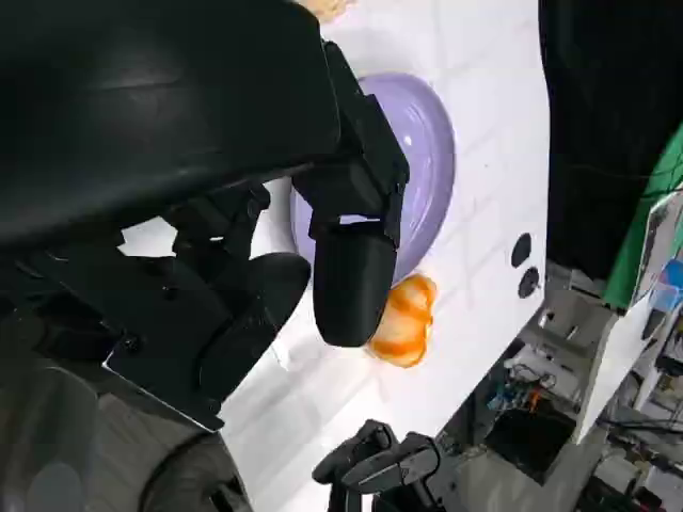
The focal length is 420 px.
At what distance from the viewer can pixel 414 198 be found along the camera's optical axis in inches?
16.78

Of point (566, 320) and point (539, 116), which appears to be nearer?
point (539, 116)

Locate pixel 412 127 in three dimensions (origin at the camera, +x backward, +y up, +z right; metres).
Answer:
(-0.395, 0.123, 0.061)

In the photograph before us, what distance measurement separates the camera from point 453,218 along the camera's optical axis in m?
0.50

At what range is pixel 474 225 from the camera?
0.54 m

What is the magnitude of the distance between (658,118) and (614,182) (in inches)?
5.46

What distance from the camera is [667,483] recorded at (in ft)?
12.26

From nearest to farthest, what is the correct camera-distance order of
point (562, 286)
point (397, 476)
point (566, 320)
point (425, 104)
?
point (397, 476), point (425, 104), point (562, 286), point (566, 320)

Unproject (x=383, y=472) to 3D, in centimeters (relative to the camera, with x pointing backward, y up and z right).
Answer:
(-25.1, -13.0, 2.2)

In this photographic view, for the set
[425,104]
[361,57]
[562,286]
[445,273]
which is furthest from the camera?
[562,286]

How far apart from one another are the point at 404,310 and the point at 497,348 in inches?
13.82

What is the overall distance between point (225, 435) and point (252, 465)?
0.06 m

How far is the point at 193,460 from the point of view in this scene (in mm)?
1339

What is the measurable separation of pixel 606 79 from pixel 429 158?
527 millimetres

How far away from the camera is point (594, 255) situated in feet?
3.01

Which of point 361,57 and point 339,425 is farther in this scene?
point 339,425

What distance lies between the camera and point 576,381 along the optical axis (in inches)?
87.92

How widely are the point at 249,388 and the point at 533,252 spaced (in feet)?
1.71

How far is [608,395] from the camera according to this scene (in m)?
1.32

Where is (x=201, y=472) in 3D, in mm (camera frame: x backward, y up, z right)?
(-1369, -708, -479)

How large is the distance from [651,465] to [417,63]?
4.80 m

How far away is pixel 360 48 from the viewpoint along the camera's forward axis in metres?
0.33

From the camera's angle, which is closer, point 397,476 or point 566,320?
point 397,476
